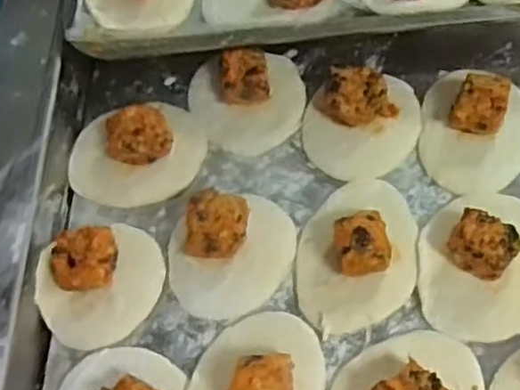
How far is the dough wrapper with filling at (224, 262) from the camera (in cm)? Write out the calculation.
Edges: (230, 193), (230, 320)
Actual size ~ 8.3 cm
Apparent size = 320 - 193 = 127 px
Focal length ~ 690 px
Depth = focal length * actual size / apparent size = 690 * 8.3 / 127 = 45.1 cm
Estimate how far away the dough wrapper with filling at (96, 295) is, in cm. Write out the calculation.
Edges: (34, 286), (163, 286)
Actual size ~ 8.4 cm
Apparent size = 163 - 34 = 129 px
Depth = focal length * actual size / apparent size = 690 * 8.4 / 129 = 44.9 cm
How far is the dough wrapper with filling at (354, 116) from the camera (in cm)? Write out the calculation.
Edges: (301, 123), (421, 123)
Actual size ~ 8.5 cm
Apparent size = 421 - 301 = 120 px
Depth = focal length * actual size / apparent size = 690 * 8.5 / 120 = 48.9 cm
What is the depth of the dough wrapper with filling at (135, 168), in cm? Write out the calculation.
Edges: (69, 155), (206, 155)
Actual size ~ 9.7 cm
Apparent size = 206 - 69 = 137 px
Depth = focal length * actual size / apparent size = 690 * 9.7 / 137 = 48.9 cm
